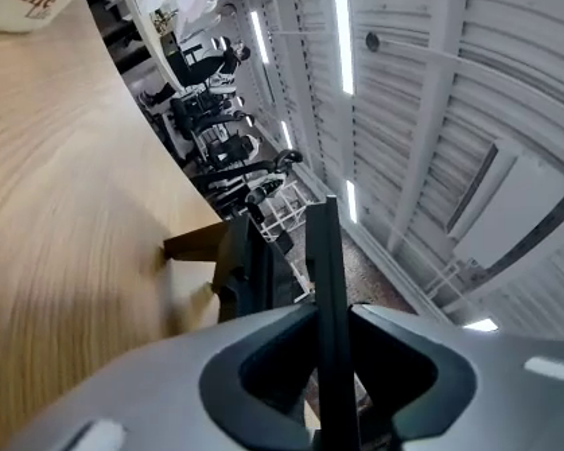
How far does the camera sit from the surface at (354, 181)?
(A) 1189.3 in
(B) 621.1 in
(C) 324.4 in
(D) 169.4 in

(D)

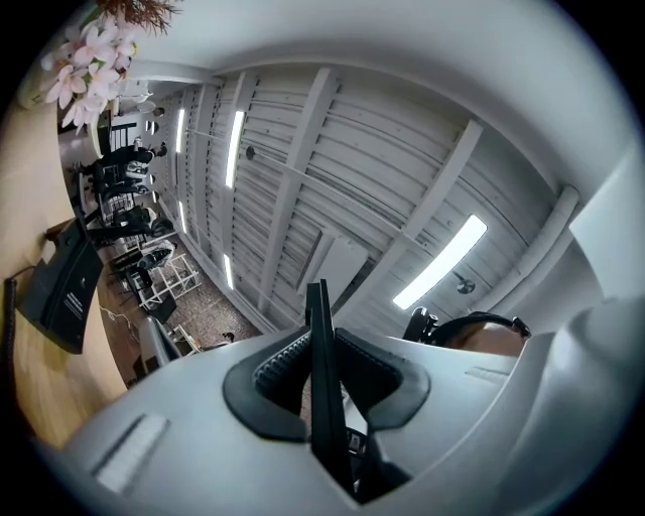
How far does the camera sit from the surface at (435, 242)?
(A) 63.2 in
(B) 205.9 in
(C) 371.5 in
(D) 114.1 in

(A)

